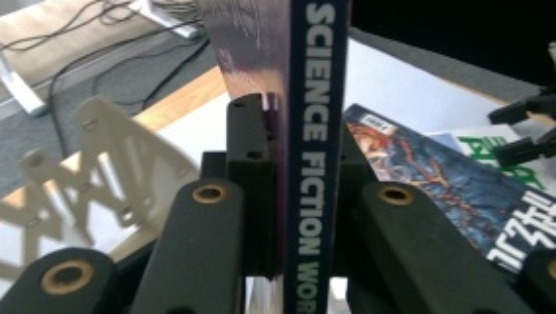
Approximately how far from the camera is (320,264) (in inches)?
2.86

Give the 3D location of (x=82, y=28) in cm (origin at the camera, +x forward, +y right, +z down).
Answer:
(207.9, -100.4, -66.2)

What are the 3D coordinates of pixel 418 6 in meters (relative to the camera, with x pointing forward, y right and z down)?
(1.420, 0.467, -0.504)

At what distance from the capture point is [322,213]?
6.8 centimetres

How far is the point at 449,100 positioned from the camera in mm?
581

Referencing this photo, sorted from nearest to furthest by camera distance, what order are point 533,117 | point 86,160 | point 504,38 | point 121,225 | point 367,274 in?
point 367,274 → point 86,160 → point 121,225 → point 533,117 → point 504,38

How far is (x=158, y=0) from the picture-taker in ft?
7.378

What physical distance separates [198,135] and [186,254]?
484 millimetres

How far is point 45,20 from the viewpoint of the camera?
7.032 feet

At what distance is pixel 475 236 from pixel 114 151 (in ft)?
1.088

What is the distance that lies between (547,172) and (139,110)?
1.419 metres

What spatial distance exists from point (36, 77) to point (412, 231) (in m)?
2.056

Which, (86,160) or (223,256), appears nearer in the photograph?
(223,256)

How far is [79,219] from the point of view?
36.8cm

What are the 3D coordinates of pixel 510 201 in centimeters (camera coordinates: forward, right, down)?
(42.8, 22.5, 4.3)

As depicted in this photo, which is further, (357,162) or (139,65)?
(139,65)

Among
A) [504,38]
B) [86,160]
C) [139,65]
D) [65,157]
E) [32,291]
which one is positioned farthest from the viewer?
[139,65]

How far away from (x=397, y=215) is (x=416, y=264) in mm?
13

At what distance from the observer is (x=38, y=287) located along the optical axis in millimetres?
56

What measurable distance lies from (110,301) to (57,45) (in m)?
2.244

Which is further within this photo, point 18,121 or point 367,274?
point 18,121

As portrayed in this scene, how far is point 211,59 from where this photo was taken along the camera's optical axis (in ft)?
6.054

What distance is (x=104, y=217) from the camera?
44.3 cm
